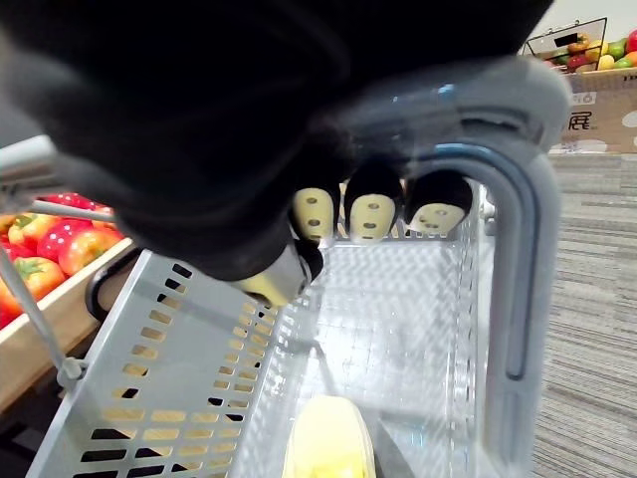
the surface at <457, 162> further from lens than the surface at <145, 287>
No.
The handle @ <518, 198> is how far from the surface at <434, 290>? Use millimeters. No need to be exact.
267
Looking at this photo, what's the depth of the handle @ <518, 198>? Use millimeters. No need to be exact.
62
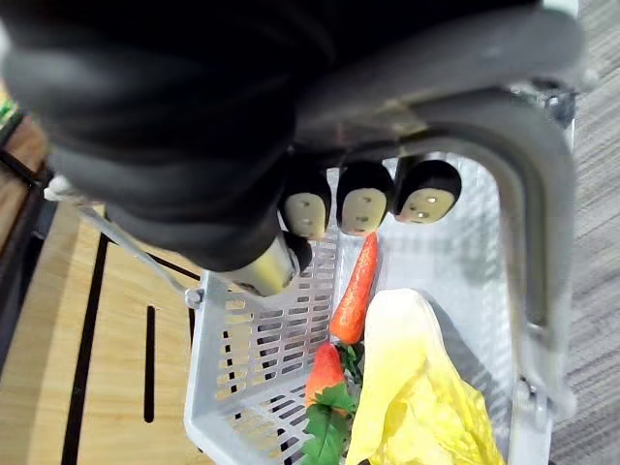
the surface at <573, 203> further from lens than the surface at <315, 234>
No.
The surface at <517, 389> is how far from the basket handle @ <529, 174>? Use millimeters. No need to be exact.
98
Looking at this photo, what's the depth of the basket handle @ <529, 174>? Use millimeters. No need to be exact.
64
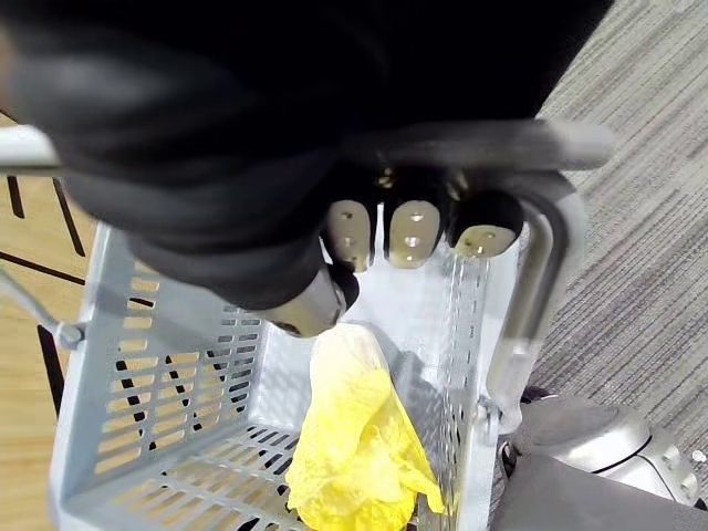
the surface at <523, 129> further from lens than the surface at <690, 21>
No.
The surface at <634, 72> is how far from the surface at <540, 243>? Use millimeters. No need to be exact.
748
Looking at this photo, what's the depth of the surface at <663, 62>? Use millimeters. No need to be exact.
551
